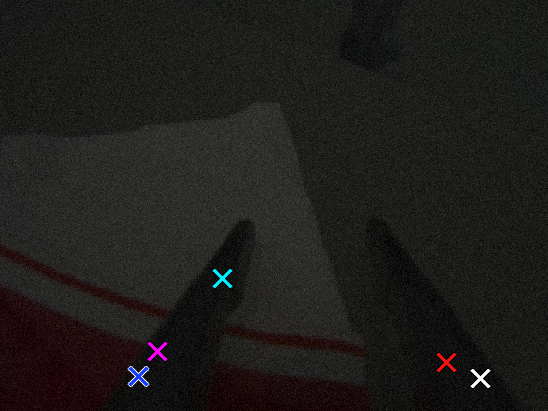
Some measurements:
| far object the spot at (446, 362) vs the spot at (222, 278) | spot at (222, 278) |
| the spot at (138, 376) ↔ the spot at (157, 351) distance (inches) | 0.2 |
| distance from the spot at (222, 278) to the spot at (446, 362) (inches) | 2.4 |
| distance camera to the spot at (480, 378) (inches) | 2.0 |
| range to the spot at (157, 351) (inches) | 2.5 |
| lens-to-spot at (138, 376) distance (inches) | 2.3 |
